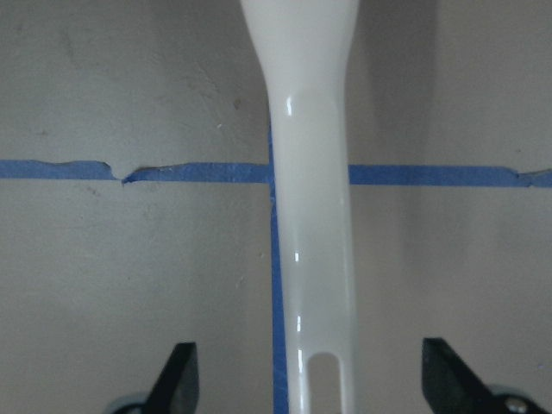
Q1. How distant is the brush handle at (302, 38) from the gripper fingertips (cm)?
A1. 11.6

